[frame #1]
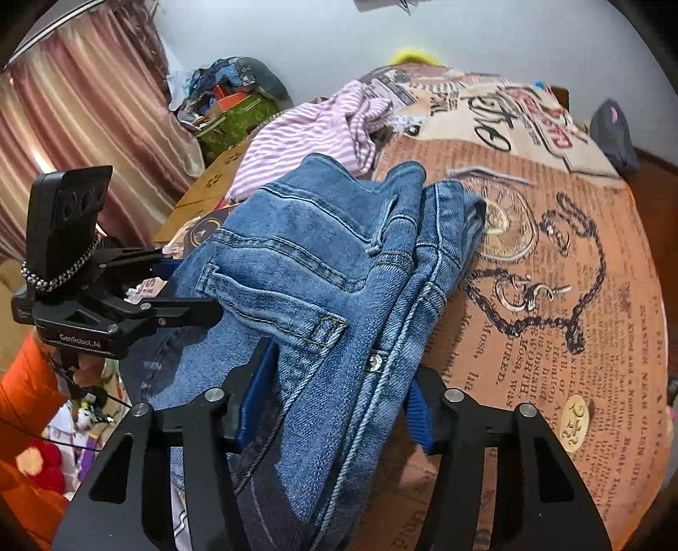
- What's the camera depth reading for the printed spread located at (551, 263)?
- Approx. 18.6 centimeters
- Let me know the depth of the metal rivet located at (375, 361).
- Approx. 9.8 centimeters
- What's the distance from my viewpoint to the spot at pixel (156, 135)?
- Approx. 132.4 centimeters
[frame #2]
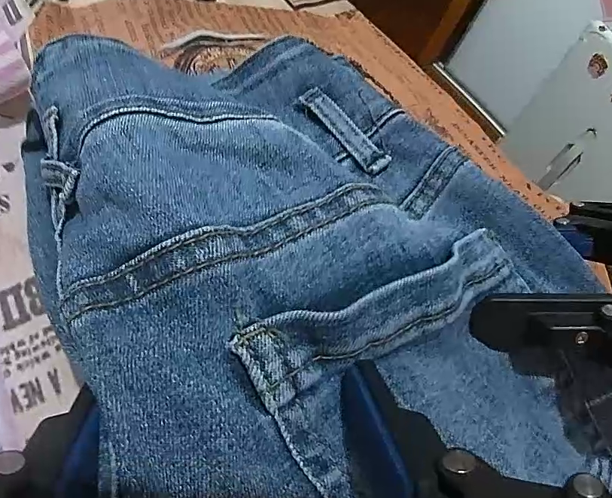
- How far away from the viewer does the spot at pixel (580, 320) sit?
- Approx. 13.4 centimeters
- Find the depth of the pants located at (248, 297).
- Approx. 11.1 centimeters
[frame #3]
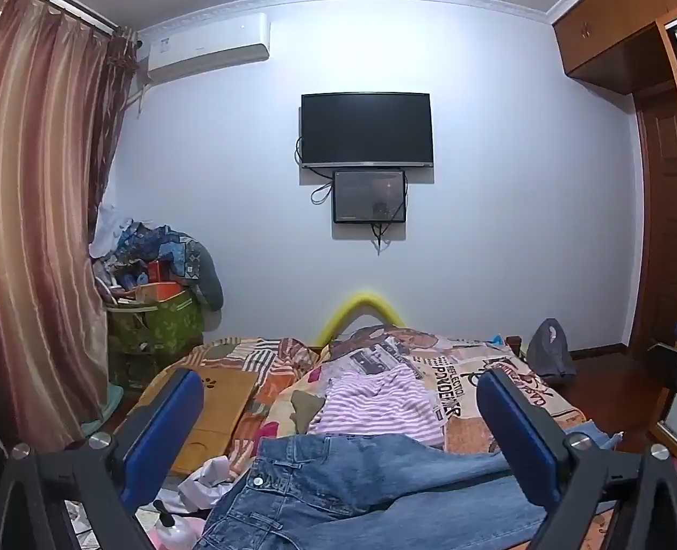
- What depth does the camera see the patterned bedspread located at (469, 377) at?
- Approx. 90.1 centimeters
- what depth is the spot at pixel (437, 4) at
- Approx. 157.1 centimeters
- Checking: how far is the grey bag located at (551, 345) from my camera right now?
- Approx. 169.5 centimeters
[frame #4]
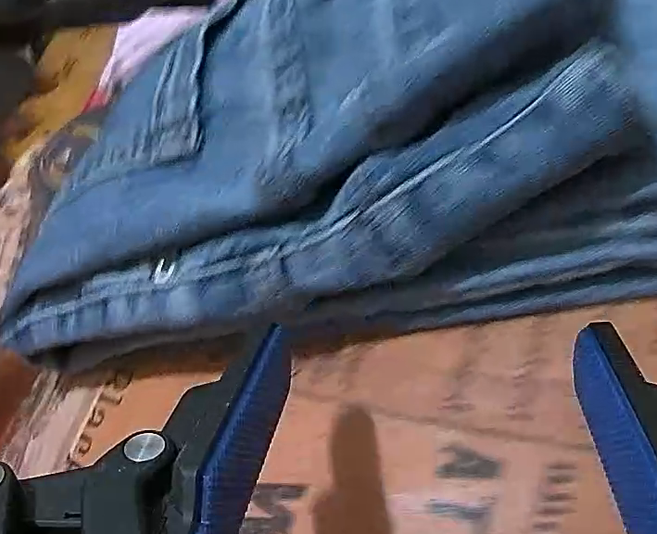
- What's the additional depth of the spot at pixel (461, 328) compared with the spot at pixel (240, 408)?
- Approx. 5.9 centimeters
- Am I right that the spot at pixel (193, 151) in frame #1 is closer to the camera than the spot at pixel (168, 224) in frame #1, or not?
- No
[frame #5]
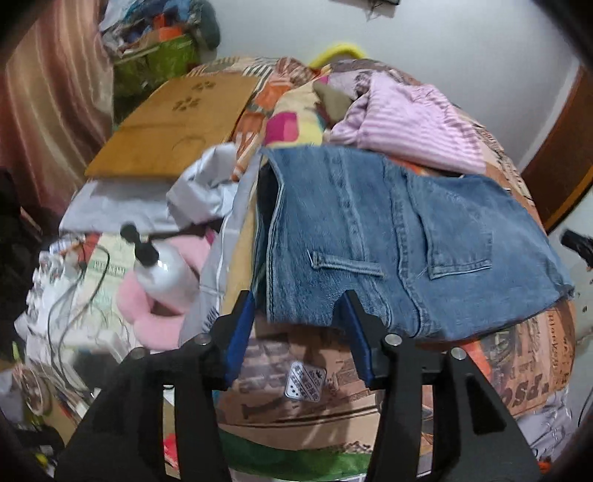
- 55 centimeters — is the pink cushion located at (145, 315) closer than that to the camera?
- Yes
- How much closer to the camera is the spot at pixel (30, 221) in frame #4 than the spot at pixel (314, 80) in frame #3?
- 130.3 centimeters
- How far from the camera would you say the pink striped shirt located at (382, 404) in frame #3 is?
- Approx. 69.7 centimeters
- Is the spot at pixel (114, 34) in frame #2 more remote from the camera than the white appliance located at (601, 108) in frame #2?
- No
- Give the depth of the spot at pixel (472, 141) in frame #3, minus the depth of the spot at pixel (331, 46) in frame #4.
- 156.7 centimeters
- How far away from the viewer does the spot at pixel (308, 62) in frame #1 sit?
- Approx. 122.8 centimeters
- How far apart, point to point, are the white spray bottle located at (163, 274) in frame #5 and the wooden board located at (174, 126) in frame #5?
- Approx. 36.2 centimeters
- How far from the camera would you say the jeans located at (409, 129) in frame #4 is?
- Approx. 13.6 centimeters
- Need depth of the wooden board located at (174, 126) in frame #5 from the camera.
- Approx. 40.9 centimeters
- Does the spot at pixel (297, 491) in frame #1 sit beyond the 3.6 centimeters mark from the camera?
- Yes
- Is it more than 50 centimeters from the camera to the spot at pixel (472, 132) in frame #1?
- No
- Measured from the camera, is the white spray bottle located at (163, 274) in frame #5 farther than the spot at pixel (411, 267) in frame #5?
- Yes
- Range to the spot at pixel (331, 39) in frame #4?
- Approx. 17.2 centimeters
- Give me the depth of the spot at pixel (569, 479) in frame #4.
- Approx. 11.7 centimeters
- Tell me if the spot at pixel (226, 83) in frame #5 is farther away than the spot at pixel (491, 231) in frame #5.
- Yes
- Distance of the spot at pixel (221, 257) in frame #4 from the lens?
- Approx. 16.1 centimeters
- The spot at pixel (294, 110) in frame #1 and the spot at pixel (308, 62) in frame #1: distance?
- Approx. 129.5 centimeters
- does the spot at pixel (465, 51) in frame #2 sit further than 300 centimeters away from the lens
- No
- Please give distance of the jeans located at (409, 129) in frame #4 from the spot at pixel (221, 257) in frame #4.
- Approx. 6.4 centimeters
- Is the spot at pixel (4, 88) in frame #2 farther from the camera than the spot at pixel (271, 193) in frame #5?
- Yes
